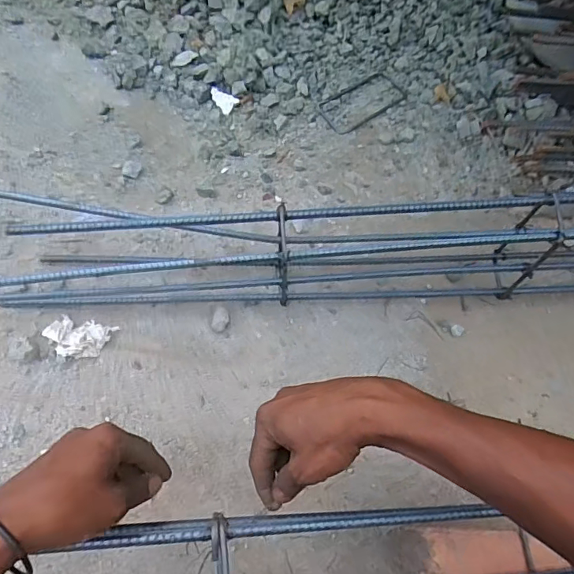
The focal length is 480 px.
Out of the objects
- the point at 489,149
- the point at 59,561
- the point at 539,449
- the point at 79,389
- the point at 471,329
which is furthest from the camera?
the point at 489,149

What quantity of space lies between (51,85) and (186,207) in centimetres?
30.9

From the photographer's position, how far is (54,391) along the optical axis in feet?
1.778

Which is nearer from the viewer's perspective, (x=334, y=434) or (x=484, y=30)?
(x=334, y=434)

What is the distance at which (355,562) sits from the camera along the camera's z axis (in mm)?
495

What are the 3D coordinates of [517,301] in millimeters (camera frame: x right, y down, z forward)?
(309, 20, 641)

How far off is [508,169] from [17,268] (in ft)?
2.359

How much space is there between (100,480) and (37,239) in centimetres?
41.3

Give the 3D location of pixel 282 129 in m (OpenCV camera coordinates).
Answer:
(-0.007, -0.245, 0.743)

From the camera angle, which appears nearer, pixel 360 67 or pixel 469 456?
pixel 469 456

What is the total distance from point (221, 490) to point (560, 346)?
18.10 inches

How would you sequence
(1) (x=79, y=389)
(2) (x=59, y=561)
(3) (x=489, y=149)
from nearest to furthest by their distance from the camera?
(2) (x=59, y=561)
(1) (x=79, y=389)
(3) (x=489, y=149)

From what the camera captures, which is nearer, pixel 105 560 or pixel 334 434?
pixel 334 434

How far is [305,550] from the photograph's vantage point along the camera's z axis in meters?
0.496

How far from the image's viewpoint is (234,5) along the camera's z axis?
81.5 centimetres

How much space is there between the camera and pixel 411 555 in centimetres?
49.4

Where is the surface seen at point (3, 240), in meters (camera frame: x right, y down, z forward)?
(-0.364, -0.059, 0.613)

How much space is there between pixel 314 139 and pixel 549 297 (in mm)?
408

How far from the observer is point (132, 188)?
671 mm

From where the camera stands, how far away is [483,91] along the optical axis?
2.555 feet

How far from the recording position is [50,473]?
297 millimetres

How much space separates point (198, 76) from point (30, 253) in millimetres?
377

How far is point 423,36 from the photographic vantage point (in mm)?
837
